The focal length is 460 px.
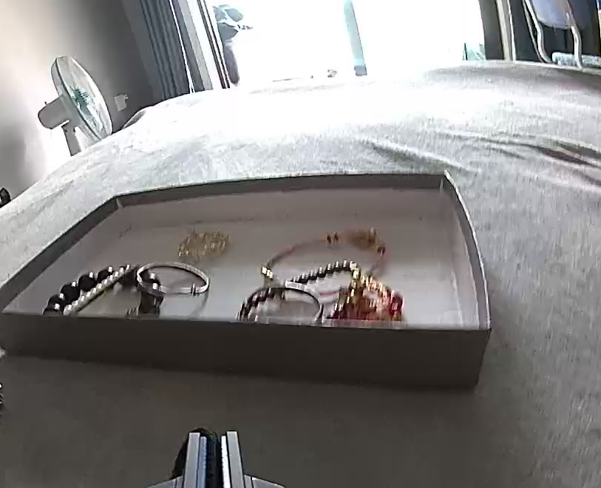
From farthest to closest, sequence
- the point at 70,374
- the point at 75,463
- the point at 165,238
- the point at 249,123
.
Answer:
1. the point at 249,123
2. the point at 165,238
3. the point at 70,374
4. the point at 75,463

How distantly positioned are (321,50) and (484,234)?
8.954 feet

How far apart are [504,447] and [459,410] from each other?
0.027m

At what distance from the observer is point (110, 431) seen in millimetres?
183

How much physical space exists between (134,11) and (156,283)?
101.60 inches

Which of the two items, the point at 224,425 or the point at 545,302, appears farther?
the point at 545,302

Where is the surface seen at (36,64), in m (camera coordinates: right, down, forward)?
(-1.120, -0.882, 1.708)

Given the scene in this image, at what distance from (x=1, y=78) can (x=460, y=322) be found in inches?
77.91

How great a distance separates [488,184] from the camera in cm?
39.2

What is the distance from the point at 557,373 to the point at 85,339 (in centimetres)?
24.3

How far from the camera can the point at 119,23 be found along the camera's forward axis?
7.558ft

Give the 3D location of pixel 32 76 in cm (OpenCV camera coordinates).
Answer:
(-112.8, -81.6, 168.9)

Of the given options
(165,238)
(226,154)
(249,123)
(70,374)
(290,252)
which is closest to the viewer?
(70,374)

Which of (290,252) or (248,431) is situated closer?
(248,431)

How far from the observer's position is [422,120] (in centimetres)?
61.9

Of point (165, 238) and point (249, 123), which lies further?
point (249, 123)

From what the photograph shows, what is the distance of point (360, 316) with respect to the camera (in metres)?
0.233

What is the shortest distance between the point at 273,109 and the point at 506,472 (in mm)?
743

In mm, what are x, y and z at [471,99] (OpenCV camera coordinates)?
(299, -256, 722)

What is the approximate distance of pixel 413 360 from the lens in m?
0.186

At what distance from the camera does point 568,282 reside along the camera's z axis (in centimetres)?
24.8

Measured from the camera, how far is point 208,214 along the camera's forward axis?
386mm

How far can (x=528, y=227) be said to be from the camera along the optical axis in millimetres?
313
